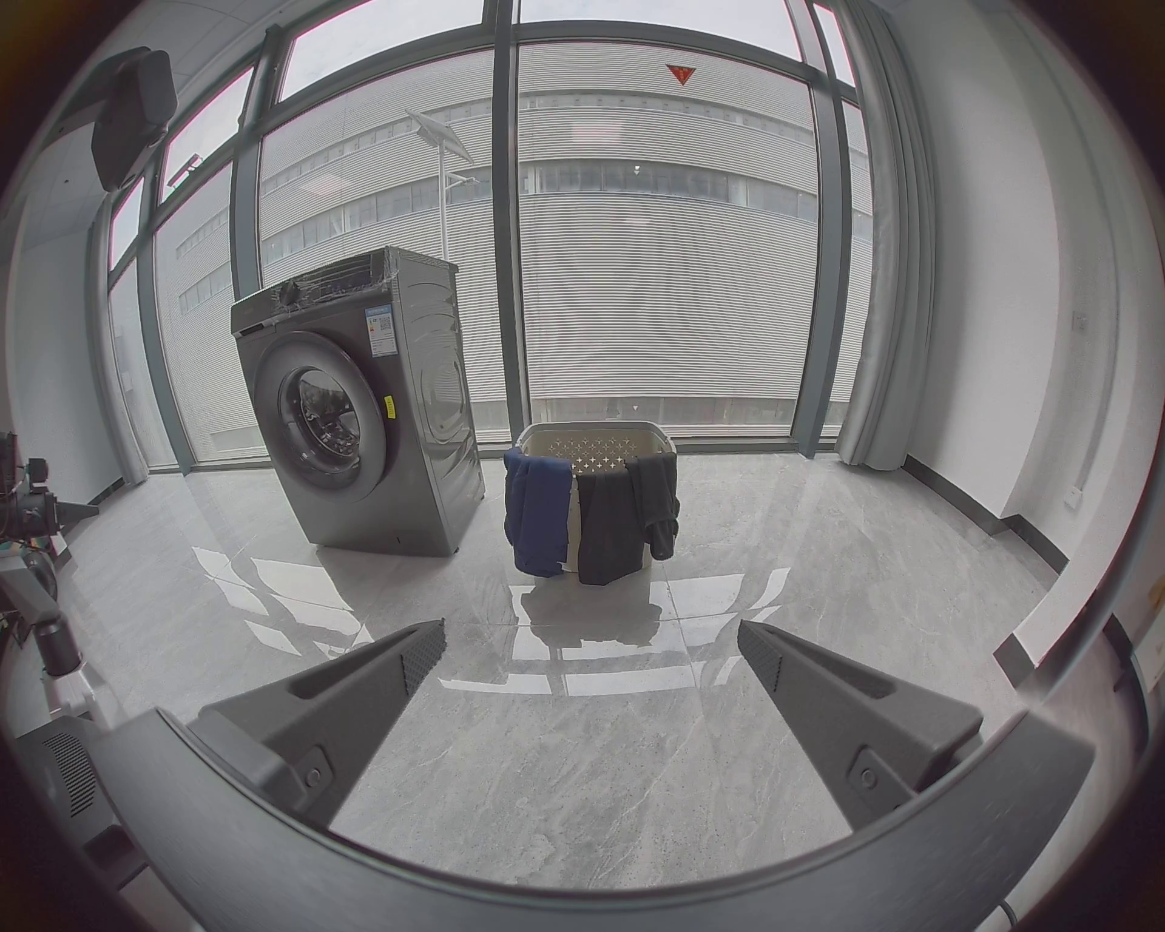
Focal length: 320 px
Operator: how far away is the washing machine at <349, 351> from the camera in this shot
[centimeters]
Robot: 59.6 centimeters.
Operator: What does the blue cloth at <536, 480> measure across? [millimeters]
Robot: 140 millimeters.
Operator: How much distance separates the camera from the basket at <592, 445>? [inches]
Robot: 36.2 inches.
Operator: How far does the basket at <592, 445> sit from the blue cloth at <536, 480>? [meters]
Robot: 0.303 meters.
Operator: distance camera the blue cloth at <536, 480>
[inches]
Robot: 26.0 inches.
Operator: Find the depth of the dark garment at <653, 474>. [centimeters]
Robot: 66.1 centimeters.
